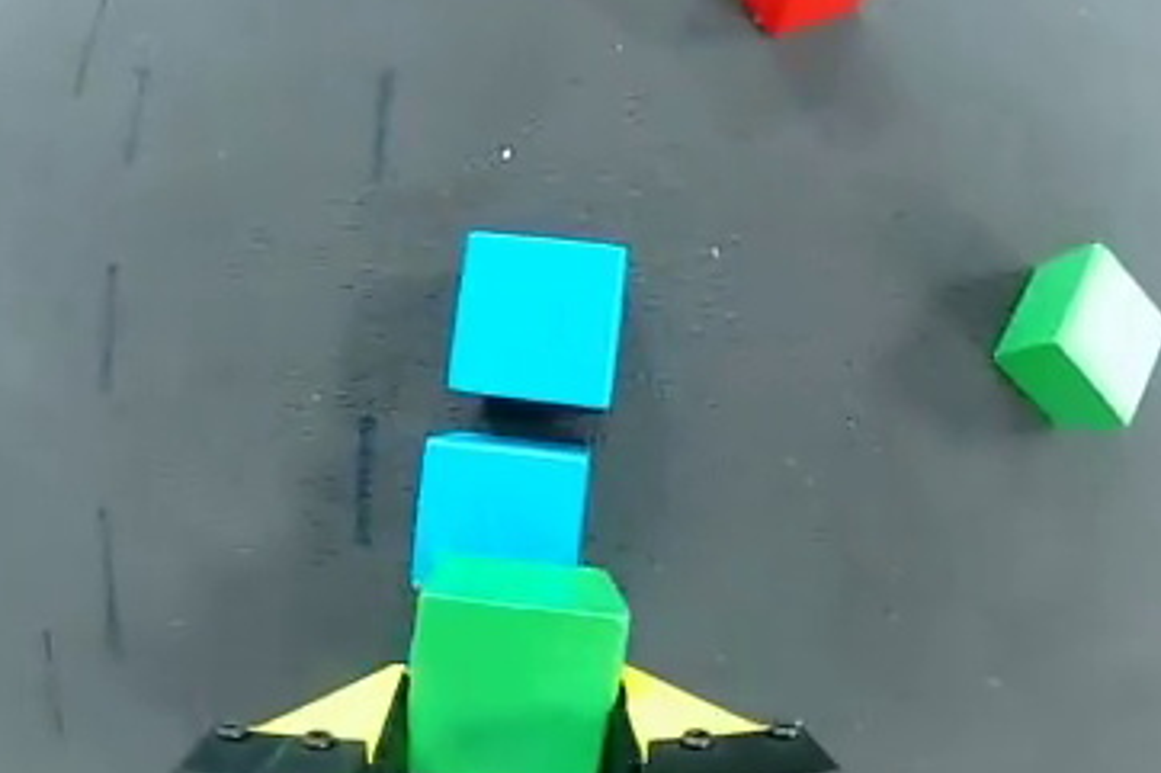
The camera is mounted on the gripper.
As the crow flies, the blue cube located at (543, 299) to the green cube located at (514, 643) is 6.1 cm.
The real-world width of the blue cube located at (543, 299) is close to 2.9 cm.
The camera sees the green cube located at (514, 643) at a depth of 9.0 cm.
